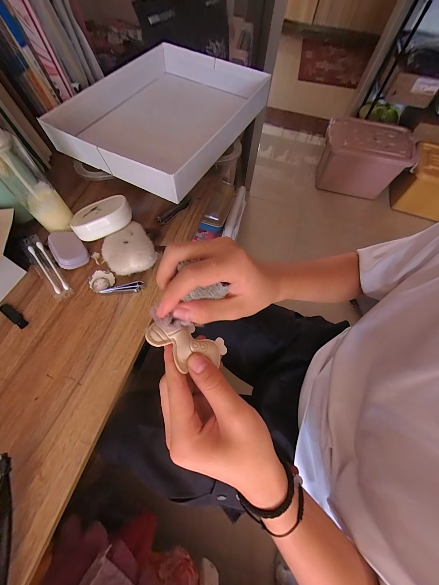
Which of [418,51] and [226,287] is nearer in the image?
[226,287]

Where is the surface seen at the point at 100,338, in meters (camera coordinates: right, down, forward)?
(-0.148, 0.057, 0.279)

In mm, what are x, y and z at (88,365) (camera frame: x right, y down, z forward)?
(-154, 86, 266)

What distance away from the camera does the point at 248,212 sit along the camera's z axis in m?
1.32

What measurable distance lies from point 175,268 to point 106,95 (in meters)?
0.46

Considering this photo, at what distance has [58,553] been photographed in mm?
426

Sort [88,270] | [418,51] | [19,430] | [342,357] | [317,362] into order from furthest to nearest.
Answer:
[418,51] > [317,362] > [342,357] > [88,270] > [19,430]

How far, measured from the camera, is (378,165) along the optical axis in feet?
4.10

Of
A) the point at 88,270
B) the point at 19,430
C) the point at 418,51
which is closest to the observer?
the point at 19,430

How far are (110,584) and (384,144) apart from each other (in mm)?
2022

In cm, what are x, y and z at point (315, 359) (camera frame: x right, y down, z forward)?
(18.0, 12.6, 42.5)

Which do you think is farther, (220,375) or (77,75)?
(77,75)

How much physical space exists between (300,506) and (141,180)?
395 millimetres

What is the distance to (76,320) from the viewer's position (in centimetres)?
28.8

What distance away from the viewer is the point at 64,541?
444 mm

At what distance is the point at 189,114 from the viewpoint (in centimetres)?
53.5

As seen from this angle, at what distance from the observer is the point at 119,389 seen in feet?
0.85

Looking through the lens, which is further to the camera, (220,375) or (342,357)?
(342,357)

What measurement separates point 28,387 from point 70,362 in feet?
0.16

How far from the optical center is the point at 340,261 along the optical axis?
1.128ft

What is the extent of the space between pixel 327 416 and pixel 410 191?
5.145ft

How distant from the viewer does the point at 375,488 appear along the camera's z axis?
245mm

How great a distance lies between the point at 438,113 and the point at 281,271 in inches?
72.72
